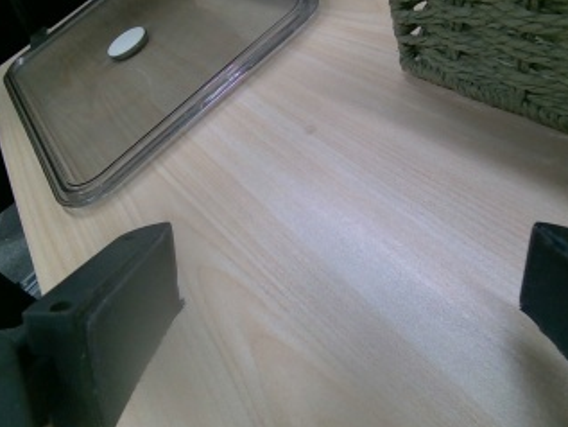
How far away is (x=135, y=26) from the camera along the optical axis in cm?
34.9

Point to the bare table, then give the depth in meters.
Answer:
(364,221), 0.147 meters

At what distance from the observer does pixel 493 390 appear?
0.335 feet

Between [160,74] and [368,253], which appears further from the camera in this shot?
[160,74]

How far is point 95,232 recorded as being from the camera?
21.3 cm

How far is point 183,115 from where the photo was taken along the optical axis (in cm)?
23.2

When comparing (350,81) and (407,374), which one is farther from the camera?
(350,81)

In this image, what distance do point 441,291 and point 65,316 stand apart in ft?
0.342

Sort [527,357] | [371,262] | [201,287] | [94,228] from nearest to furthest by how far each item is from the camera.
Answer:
1. [527,357]
2. [371,262]
3. [201,287]
4. [94,228]

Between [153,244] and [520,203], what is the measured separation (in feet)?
0.380

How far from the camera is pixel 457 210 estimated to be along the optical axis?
0.134m

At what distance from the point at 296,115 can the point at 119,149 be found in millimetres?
119

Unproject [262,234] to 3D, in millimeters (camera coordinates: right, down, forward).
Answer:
(-9, 9, 165)

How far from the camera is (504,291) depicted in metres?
0.114

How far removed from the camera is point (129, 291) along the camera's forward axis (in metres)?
0.074

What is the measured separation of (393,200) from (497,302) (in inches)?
2.05

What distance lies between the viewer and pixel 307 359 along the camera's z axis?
129mm

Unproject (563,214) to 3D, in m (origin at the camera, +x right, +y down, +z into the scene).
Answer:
(0.090, 0.000, 0.118)
